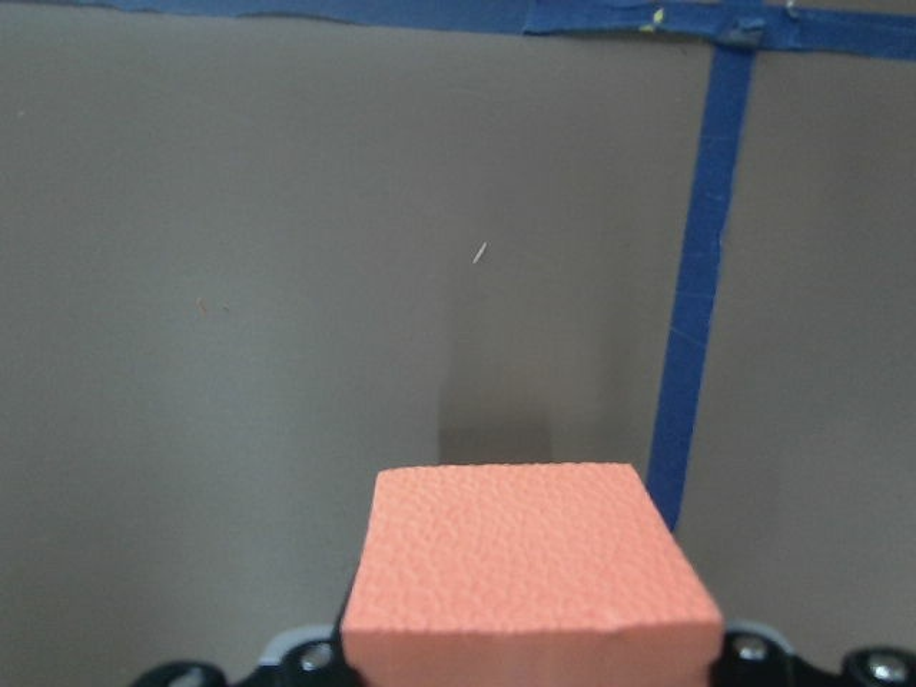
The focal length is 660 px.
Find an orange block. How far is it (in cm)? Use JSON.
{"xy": [507, 576], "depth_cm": 11.3}
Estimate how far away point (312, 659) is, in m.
0.11
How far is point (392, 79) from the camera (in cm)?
16.7
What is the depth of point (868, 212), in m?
0.16
